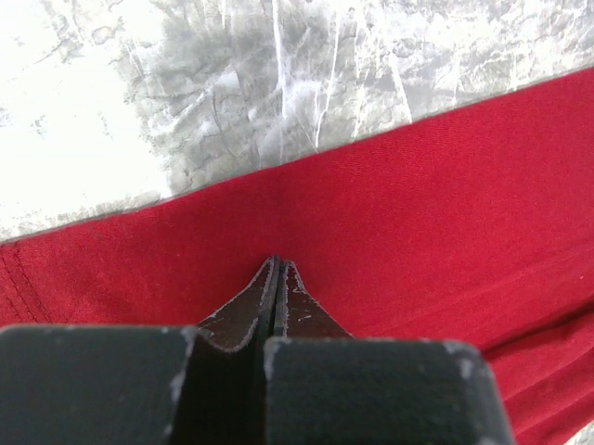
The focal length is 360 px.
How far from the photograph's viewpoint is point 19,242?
118 mm

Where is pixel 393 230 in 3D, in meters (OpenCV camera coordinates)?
(0.045, 0.003, 0.169)

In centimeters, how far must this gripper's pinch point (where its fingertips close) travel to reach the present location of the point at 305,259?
1.3

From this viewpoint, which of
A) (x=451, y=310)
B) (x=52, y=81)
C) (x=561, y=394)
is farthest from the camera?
(x=561, y=394)

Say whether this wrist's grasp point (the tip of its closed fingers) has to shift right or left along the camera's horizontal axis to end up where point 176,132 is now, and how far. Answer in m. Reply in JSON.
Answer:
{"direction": "left", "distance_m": 0.037}

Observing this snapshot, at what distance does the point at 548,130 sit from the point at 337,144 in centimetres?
12.2

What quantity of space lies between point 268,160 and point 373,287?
7.8 centimetres

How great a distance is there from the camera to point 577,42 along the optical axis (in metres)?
0.187

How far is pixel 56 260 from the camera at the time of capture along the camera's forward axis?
0.123 m

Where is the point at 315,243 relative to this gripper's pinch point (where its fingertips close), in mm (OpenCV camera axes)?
(14, -10, 7)

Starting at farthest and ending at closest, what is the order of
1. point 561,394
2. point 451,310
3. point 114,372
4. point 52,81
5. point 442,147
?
point 561,394 > point 451,310 > point 442,147 > point 52,81 > point 114,372

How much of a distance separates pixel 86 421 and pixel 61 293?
0.116m

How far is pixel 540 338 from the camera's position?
0.711ft

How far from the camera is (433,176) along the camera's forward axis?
0.170m

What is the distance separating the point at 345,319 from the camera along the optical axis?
0.561 feet

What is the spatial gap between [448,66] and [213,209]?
123mm

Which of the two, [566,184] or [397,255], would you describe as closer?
[397,255]

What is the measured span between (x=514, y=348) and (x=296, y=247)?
154 millimetres

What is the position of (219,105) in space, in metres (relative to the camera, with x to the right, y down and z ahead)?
(-0.028, -0.044, 0.132)

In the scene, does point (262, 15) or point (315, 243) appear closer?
point (262, 15)

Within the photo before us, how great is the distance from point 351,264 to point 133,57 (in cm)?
11.7

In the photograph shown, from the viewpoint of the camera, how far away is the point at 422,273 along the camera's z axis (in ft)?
0.589

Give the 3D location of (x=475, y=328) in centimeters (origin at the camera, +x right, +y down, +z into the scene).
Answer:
(10.1, 5.8, 20.2)

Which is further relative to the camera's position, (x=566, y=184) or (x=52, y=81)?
(x=566, y=184)

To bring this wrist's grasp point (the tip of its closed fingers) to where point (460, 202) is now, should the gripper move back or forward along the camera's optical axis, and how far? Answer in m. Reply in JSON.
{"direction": "forward", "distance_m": 0.029}

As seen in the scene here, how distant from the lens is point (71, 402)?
30mm

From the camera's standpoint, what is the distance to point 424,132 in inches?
6.49
